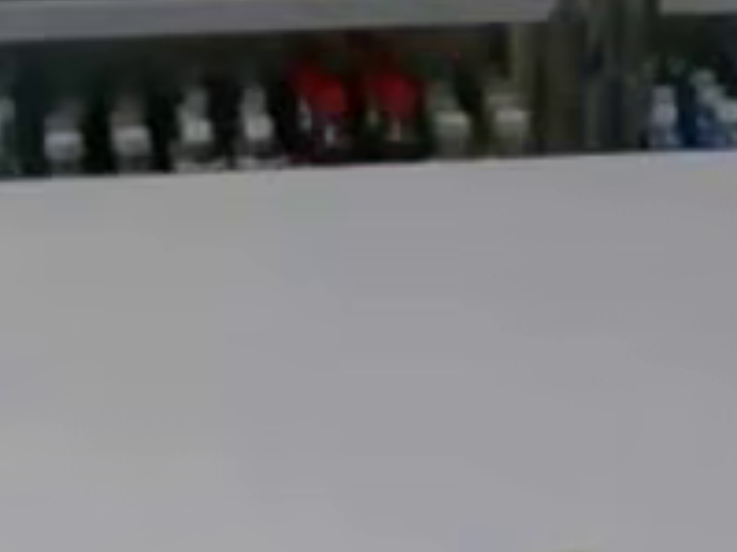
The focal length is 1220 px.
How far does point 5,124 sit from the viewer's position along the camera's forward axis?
1328mm

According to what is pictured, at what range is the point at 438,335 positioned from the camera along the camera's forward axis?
0.429 metres

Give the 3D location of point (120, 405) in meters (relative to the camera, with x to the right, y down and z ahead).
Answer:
(-0.077, 0.041, 0.387)

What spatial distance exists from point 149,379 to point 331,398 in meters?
0.060

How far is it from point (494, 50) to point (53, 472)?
4.250ft

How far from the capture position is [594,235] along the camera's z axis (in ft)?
1.665

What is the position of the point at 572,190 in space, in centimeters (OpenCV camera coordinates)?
(9.3, -3.8, 55.2)

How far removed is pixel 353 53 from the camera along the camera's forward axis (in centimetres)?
150.4

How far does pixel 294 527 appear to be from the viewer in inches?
12.85

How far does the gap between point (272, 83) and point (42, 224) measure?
985 mm

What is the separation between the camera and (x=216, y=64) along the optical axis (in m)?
1.522

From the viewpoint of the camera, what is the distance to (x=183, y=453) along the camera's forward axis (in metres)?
0.362

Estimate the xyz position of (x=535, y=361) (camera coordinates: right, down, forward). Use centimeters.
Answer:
(5.7, 2.9, 41.1)

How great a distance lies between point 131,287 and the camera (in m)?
0.464

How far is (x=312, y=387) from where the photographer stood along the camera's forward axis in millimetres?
396
